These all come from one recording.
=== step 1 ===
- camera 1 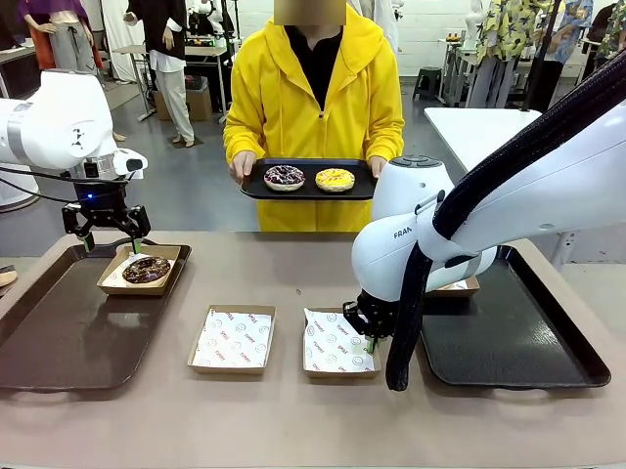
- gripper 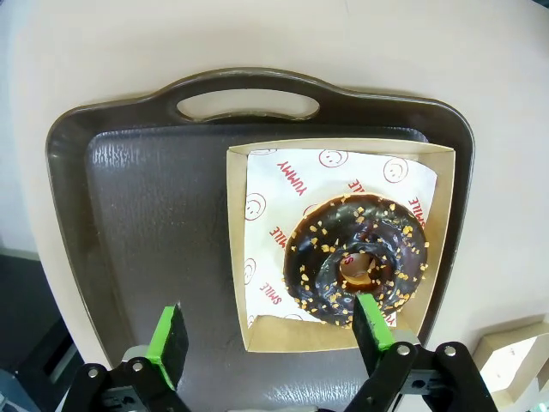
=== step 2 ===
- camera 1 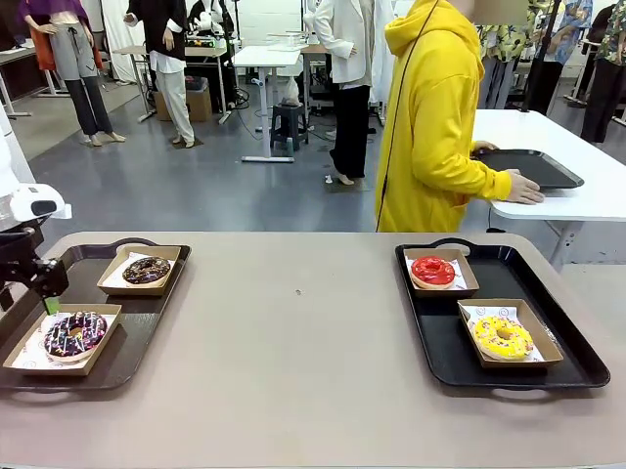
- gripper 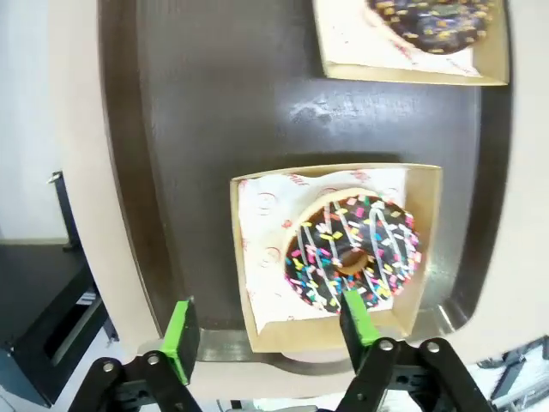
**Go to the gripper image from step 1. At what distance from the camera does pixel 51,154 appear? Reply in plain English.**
The depth is 17.5 cm.

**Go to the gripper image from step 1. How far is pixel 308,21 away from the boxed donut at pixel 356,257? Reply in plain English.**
15.2 cm

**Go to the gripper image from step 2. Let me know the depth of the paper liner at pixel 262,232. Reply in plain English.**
Looks like 21.3 cm.

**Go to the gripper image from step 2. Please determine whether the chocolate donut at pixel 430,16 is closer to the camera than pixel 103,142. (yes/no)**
Yes

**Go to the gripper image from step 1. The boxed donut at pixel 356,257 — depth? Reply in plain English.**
I'd estimate 19.0 cm.

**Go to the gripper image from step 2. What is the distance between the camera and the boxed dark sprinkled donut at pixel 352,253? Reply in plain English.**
I'd say 19.7 cm.

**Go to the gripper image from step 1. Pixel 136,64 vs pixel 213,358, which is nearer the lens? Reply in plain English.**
Pixel 136,64.

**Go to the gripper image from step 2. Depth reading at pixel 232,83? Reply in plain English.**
I'd say 19.5 cm.

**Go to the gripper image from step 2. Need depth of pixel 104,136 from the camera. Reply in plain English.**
About 20.9 cm.

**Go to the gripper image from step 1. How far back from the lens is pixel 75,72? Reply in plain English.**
Looks like 18.1 cm.

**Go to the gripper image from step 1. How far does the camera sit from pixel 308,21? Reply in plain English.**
17.0 cm or so.

